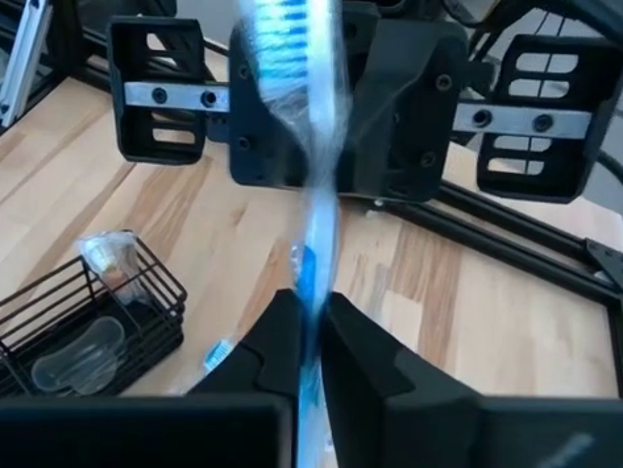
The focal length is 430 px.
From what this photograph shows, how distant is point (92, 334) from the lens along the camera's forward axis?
27.5 cm

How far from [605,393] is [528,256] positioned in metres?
0.162

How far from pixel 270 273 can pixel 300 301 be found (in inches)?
13.64

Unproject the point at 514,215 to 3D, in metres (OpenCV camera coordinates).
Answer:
(0.256, -0.023, 0.570)

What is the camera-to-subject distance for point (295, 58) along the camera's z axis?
0.106m

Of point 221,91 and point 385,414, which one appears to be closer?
point 385,414

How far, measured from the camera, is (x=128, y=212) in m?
0.430

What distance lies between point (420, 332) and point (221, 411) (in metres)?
0.447

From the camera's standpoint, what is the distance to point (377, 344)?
0.250 ft

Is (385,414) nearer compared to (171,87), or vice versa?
(385,414)

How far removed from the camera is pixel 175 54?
16.5 cm

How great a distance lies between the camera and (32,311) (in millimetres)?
347

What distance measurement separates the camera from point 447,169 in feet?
1.987

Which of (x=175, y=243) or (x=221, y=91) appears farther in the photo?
(x=175, y=243)

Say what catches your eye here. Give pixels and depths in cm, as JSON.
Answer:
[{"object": "wrapped toothbrush", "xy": [295, 77], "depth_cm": 10.6}]

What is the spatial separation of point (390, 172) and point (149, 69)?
0.104 metres

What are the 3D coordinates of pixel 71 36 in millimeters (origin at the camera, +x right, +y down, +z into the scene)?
(-279, -230, 471)

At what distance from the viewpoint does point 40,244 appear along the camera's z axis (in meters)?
0.383
